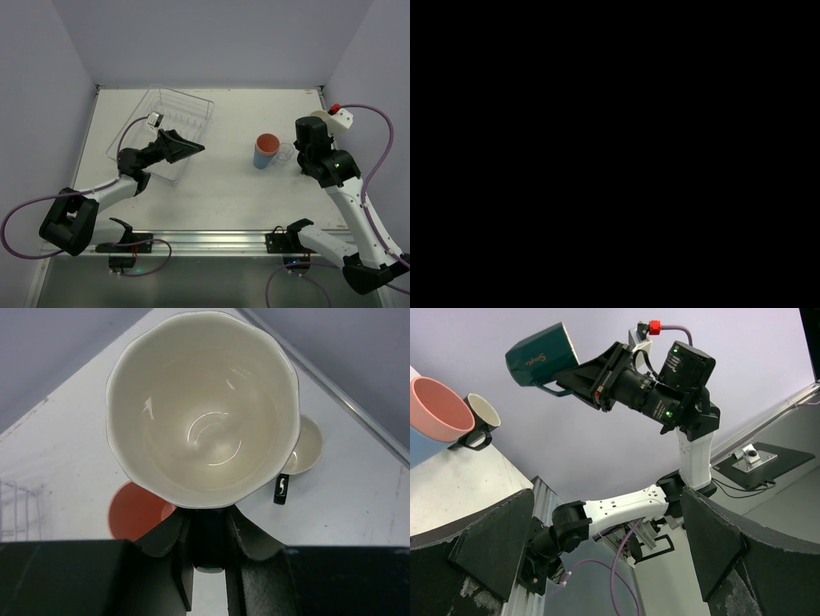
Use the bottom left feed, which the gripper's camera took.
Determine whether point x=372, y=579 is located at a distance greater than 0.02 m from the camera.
Yes

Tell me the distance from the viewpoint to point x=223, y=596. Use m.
0.398 m

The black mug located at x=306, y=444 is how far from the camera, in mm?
415 mm

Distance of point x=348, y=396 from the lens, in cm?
45.3 cm

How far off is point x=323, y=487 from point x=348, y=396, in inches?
7.1 in

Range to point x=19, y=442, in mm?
560 mm

